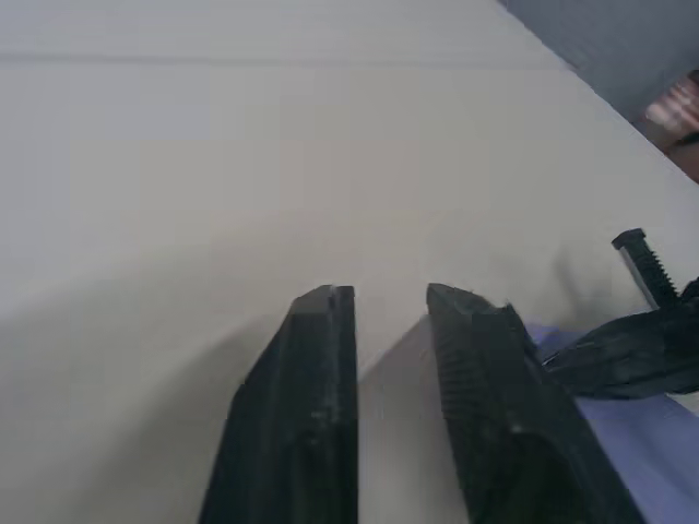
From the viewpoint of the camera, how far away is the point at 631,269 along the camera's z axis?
183mm

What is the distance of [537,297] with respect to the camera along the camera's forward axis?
0.20 metres

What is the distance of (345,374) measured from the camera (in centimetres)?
6.5

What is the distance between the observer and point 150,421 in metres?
0.10

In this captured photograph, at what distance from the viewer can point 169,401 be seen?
101 millimetres

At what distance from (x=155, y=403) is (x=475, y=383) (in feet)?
0.24

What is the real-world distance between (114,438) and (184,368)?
0.071 feet

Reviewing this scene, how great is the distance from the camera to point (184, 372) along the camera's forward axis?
107mm

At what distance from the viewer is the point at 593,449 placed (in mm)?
61

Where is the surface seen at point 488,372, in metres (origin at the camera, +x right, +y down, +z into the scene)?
(0.021, 0.017, 0.065)

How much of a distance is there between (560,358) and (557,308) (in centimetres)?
5.7

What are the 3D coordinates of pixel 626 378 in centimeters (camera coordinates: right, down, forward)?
(9.1, 3.9, 14.0)

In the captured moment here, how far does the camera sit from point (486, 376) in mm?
64

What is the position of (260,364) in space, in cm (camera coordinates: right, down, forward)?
(-1.5, 1.7, 7.0)

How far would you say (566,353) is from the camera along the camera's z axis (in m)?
0.15
